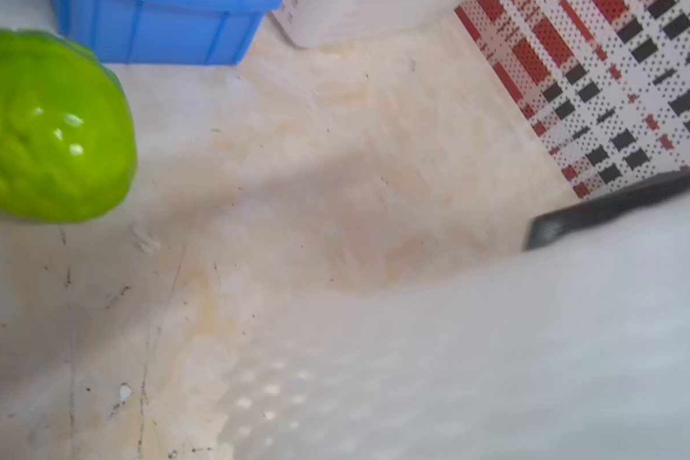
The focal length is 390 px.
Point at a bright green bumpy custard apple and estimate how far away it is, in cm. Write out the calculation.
Position in the image: (32, 123)
Edge pixels: (13, 214), (62, 39)
Size in the image = √((62 - 13)² + (214 - 39)²) = 182 px
True size ≈ 6.9 cm
Distance from the camera = focal length · true size / size in the image = 390 · 6.9 / 182 = 14.8 cm
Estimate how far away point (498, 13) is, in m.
0.599
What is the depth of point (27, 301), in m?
0.175
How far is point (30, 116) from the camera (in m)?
0.142
